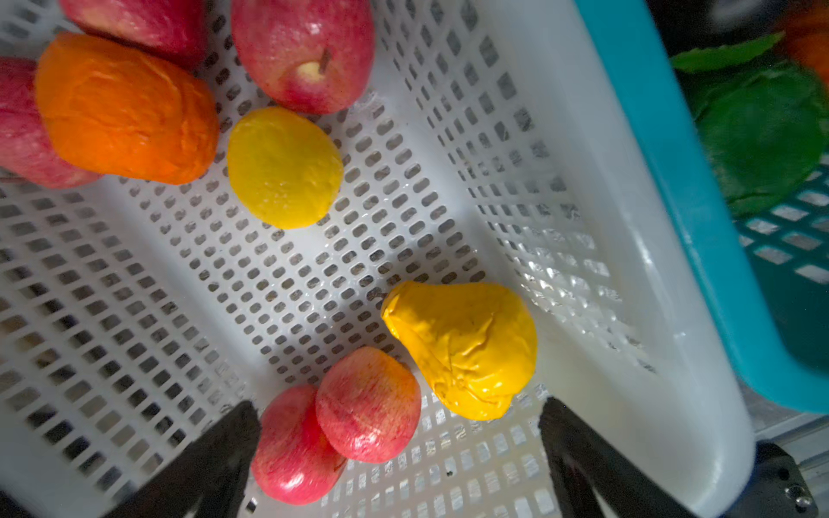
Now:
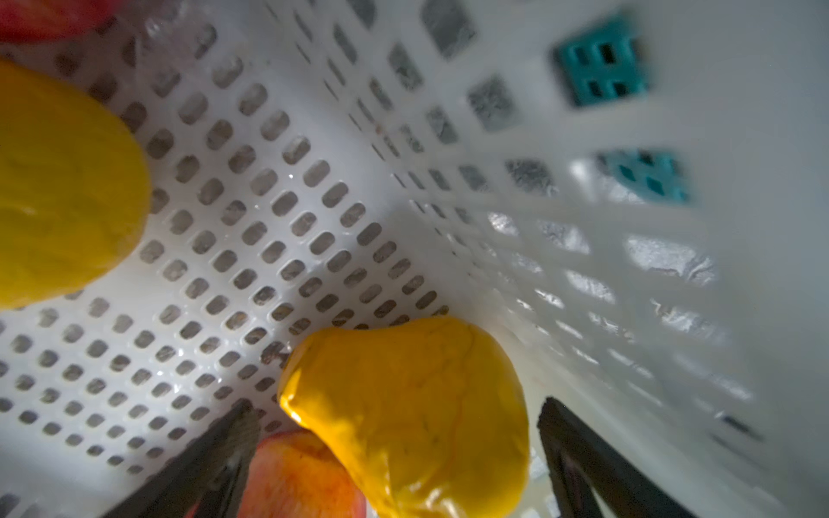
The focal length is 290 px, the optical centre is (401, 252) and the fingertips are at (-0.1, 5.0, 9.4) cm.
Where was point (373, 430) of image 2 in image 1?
[441, 326]
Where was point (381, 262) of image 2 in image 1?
[451, 245]
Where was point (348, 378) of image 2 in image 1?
[427, 303]
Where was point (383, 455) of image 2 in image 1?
[446, 337]
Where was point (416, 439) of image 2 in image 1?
[466, 330]
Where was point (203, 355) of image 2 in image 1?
[334, 288]
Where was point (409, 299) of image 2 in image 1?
[466, 274]
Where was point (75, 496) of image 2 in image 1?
[242, 366]
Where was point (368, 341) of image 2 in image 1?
[439, 288]
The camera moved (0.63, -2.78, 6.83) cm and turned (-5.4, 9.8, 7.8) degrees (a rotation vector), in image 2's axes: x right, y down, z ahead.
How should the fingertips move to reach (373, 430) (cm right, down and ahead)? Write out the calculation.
Match in image 1: (441, 326)
Lens distortion: small
Corrected for the turn = (441, 326) rotated by (5.4, -9.8, -7.8) degrees = (399, 294)
Parallax in y = 294 − 430 = -136 px
Pixels from centre = 294 − 252 = 42 px
Depth = (focal length × move down − pixels from centre × move ahead) ÷ parallax = (290 × (-2.78) − 42 × 6.83) ÷ (-136) = (-806.2 − 286.86) ÷ (-136) = -1093.06 ÷ (-136) = 8.0 cm
Right of the camera ≈ -0.8 cm
Down from the camera ≈ 4.6 cm
From the fingertips = (right, down, depth) − fingertips = (-0.8, 4.6, 8.0) − (-0.1, 5.0, 9.4) = (-0.7, -0.4, -1.4) cm
Is that point where the fingertips would close? maybe
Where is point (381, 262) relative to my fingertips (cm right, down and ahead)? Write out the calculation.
Match in image 1: (451, 245)
Lens distortion: small
Corrected for the turn = (451, 245) rotated by (5.4, -9.8, -7.8) degrees = (398, 214)
Parallax in y = 214 − 262 = -48 px
Pixels from centre = 214 − 252 = -38 px
Depth = (focal length × move down − pixels from centre × move ahead) ÷ parallax = (290 × (-2.78) − (-38) × 6.83) ÷ (-48) = (-806.2 − (-259.54)) ÷ (-48) = -546.66 ÷ (-48) = 11.4 cm
Right of the camera = (x − centre x) × depth ÷ focal length = (381 − 401) × 11.4 ÷ 290 = -0.8 cm
Down from the camera = (y − centre y) × depth ÷ focal length = (262 − 252) × 11.4 ÷ 290 = 0.4 cm
From the fingertips = (right, down, depth) − fingertips = (-0.8, 0.4, 11.4) − (-0.1, 5.0, 9.4) = (-0.7, -4.6, 2.0) cm
Is that point where the fingertips would close? no
